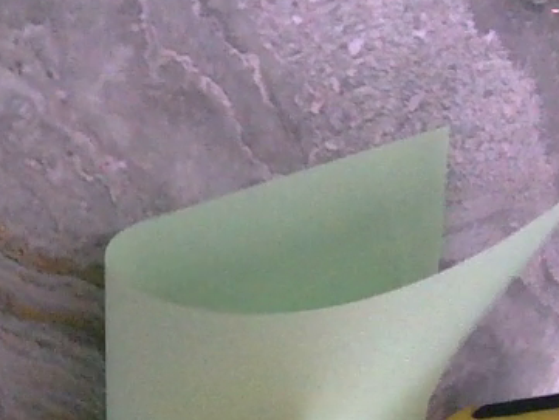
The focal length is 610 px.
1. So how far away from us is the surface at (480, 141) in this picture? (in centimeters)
14.9
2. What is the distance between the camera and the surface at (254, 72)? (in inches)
3.7
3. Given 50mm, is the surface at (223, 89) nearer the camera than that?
no
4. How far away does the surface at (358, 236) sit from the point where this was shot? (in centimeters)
11.9
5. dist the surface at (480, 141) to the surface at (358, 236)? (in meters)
0.050
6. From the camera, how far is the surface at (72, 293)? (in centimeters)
8.1
